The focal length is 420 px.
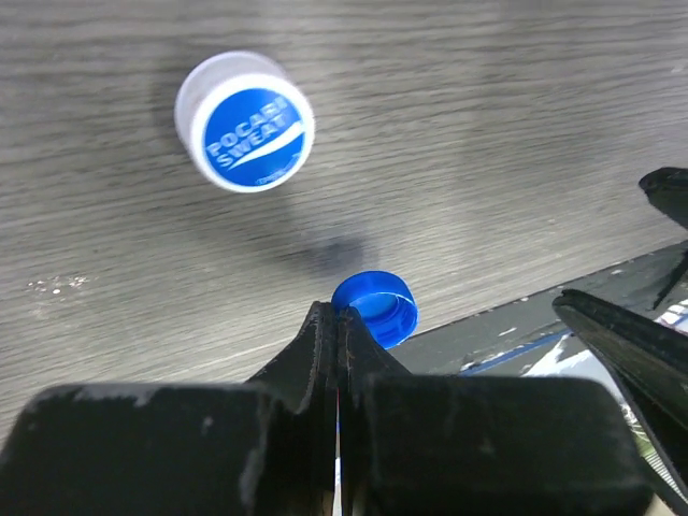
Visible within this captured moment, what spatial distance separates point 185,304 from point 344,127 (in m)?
0.08

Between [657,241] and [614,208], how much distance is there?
91 millimetres

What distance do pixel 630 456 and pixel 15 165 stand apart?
0.385ft

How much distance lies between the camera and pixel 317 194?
133 mm

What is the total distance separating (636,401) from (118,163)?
0.17 metres

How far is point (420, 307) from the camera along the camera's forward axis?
0.671ft

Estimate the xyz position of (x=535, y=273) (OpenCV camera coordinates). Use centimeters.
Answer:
(10.7, 0.7, 23.6)

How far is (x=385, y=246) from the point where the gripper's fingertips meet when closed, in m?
0.03

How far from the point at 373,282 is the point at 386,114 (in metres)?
0.05

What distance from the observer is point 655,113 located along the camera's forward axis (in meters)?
0.19

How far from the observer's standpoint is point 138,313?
0.434 feet

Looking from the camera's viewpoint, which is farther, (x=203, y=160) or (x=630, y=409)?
(x=630, y=409)

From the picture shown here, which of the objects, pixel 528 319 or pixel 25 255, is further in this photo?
pixel 528 319

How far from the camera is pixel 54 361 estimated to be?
13.0 cm

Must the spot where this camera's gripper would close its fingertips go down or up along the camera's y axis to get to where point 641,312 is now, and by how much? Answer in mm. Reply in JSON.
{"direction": "down", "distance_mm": 27}

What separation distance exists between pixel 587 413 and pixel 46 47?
0.11 meters

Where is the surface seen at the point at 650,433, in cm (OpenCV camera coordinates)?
(9.6, 5.4, 13.1)

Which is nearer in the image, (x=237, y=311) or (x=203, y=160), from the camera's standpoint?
(x=203, y=160)

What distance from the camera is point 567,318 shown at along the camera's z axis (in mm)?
133

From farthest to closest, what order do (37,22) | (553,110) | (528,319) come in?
1. (528,319)
2. (553,110)
3. (37,22)

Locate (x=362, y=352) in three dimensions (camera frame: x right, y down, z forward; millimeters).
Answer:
(4, 21, 97)

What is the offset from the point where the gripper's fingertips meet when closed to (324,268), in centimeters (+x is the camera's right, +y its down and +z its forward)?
(-0.4, -1.5, 0.7)

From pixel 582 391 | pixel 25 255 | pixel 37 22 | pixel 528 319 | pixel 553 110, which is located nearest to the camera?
pixel 582 391

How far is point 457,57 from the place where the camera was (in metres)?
0.12

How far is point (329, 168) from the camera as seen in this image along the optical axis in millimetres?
129

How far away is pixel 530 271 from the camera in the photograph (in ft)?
0.76

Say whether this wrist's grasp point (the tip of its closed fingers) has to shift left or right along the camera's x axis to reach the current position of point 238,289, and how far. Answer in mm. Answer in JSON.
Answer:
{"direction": "left", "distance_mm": 33}
